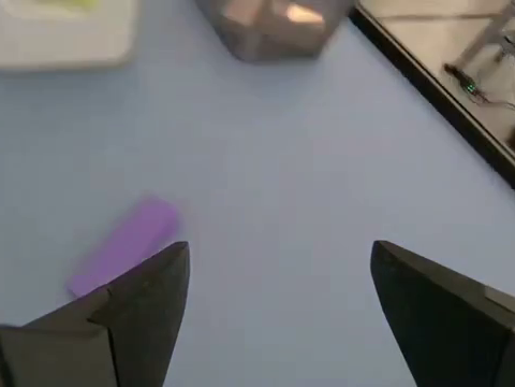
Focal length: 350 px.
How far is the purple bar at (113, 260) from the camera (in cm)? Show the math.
Actual span ≈ 7.6 cm
Endpoints: (79, 295), (170, 204)
Span in pixels = √((170 − 79)² + (295 − 204)²) = 129 px
Depth = focal length × actual span ÷ span in pixels = 350 × 7.6 ÷ 129 = 20.6 cm
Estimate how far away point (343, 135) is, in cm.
33.6
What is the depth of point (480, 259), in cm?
29.6
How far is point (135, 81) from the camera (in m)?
0.30
